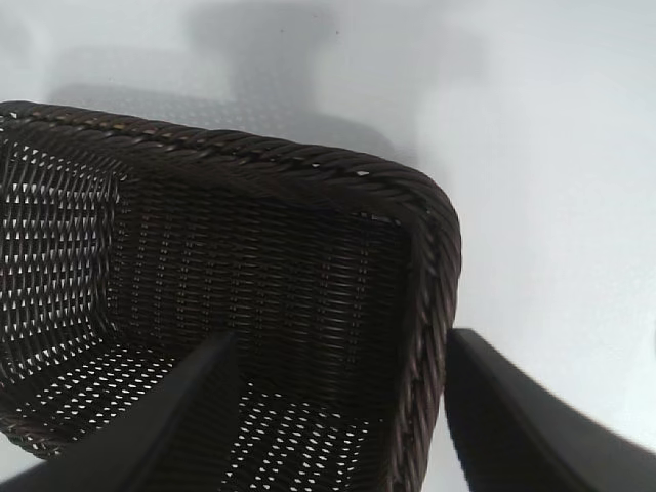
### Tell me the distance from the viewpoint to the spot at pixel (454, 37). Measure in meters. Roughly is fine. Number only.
0.30

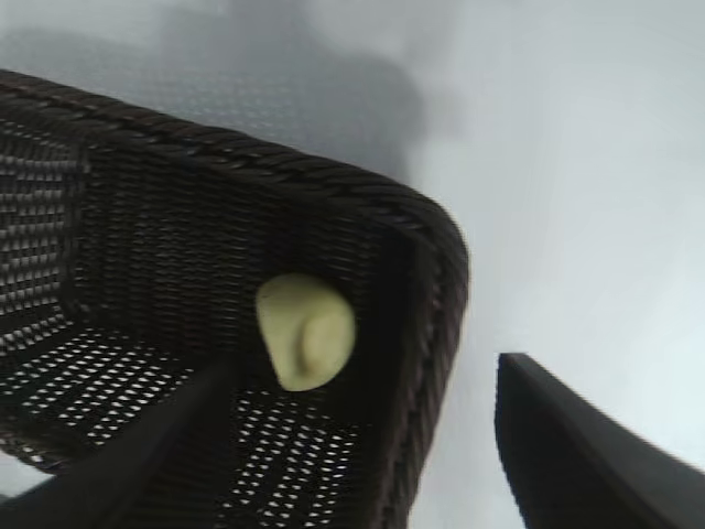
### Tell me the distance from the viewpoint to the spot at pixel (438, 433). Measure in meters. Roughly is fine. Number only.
0.31

